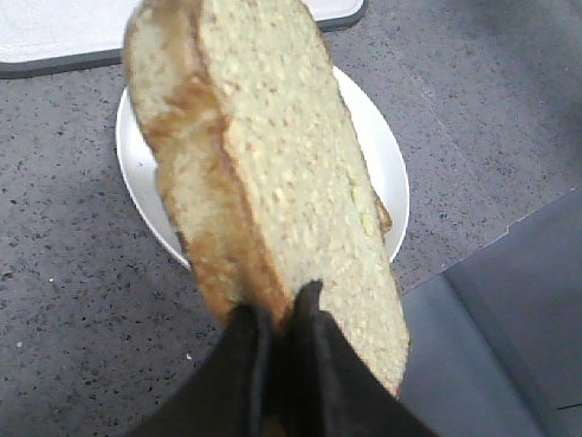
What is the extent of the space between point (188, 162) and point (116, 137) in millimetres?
202

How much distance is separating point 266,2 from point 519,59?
1.487 feet

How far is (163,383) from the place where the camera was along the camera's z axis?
0.913 feet

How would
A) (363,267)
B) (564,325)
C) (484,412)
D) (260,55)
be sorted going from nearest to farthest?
(260,55), (363,267), (564,325), (484,412)

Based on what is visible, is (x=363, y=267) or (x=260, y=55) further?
(x=363, y=267)

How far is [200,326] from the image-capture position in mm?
298

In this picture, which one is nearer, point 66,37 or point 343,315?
point 343,315

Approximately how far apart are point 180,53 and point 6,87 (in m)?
0.240

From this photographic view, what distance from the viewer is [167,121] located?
117mm

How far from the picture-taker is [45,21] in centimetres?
33.2

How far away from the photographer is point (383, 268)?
0.591 feet

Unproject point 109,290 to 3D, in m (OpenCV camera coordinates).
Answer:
(-0.090, 0.036, 0.287)

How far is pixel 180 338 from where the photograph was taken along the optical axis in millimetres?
291

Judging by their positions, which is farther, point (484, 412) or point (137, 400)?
point (484, 412)

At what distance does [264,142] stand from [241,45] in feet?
0.071

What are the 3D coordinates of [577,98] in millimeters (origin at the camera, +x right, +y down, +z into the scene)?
(265, -111, 542)

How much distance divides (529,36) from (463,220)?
24.9 cm

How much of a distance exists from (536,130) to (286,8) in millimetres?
402

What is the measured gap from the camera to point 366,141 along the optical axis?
15.45 inches

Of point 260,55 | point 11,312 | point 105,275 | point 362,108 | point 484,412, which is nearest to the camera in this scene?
point 260,55

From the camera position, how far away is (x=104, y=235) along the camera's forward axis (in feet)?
0.979

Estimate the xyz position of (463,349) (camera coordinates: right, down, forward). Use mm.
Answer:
(405, 309, 1372)

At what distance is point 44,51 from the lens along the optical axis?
32.2 centimetres
